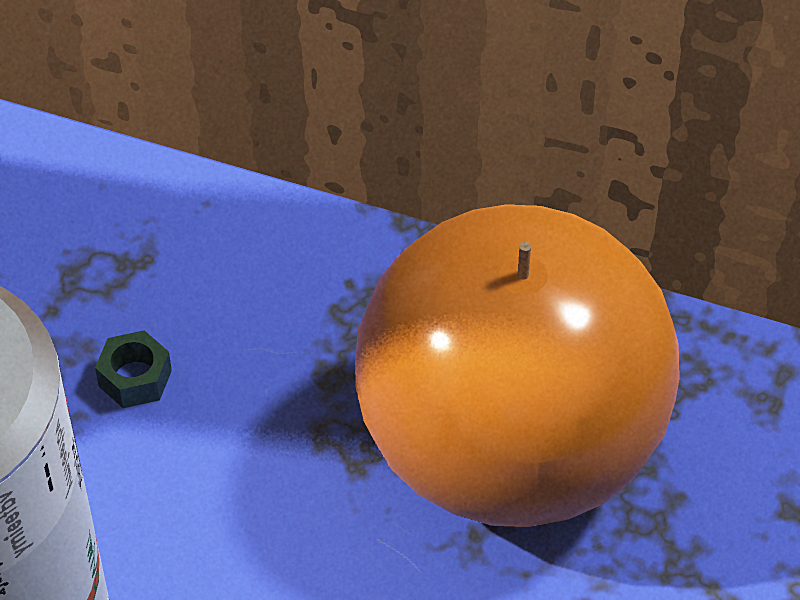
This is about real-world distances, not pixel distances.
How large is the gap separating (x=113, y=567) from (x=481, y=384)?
105 millimetres

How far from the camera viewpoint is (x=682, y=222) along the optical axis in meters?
1.048

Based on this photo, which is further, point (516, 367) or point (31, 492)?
point (516, 367)

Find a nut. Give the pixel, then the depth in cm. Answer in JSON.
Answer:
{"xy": [129, 353], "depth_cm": 55.4}

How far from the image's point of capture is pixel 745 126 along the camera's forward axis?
983 millimetres

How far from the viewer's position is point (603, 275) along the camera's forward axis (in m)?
0.492

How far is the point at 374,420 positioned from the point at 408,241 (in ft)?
0.295

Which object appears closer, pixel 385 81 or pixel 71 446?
pixel 71 446

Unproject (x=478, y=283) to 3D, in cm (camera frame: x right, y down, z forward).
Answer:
(1.7, -0.4, 48.7)

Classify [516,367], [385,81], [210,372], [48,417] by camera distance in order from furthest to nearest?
[385,81], [210,372], [516,367], [48,417]

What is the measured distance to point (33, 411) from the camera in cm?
38.9

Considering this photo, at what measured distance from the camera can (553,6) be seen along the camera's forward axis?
38.08 inches

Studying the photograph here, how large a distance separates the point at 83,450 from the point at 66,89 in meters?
0.622

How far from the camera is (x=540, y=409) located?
479 millimetres

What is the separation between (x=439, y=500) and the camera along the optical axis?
0.503 metres

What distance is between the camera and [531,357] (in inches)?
18.86

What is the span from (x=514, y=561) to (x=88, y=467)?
0.106 meters

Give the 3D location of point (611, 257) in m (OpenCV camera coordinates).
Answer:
(0.047, -0.009, 0.498)
